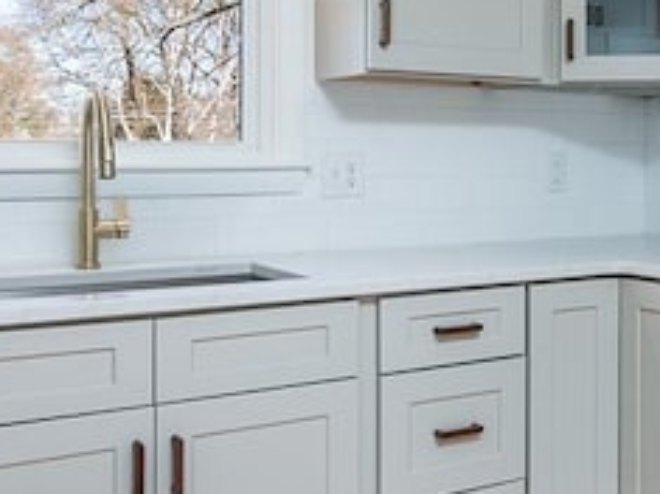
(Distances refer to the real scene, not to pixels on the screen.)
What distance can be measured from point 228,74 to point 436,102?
592 millimetres

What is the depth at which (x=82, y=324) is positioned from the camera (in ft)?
6.84

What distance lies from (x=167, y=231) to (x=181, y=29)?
1.74ft

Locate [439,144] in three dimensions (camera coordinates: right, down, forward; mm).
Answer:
(320, -299, 3008)

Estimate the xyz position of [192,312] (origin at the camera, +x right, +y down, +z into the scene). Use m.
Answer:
(-0.26, 0.13, 2.16)

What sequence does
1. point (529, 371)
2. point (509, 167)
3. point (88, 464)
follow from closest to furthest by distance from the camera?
point (88, 464) < point (529, 371) < point (509, 167)

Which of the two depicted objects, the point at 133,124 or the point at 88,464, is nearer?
the point at 88,464

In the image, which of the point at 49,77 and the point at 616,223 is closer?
the point at 49,77

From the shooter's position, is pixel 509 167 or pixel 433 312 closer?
pixel 433 312

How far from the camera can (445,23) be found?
8.72 feet

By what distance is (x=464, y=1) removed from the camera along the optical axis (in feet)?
8.77

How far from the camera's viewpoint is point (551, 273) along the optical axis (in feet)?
8.09

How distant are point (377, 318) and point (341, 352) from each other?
0.36 ft

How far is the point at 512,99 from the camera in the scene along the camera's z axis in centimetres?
309

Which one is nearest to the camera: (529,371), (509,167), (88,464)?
(88,464)

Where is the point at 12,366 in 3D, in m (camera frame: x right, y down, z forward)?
(-0.55, 0.21, 2.04)

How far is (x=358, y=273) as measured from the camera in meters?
2.38

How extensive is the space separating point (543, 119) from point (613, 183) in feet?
1.13

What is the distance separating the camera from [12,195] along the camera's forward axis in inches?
102

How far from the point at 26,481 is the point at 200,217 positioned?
0.88 m

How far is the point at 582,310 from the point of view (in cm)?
253

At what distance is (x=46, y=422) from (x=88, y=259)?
563 mm

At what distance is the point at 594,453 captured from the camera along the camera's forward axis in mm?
2589
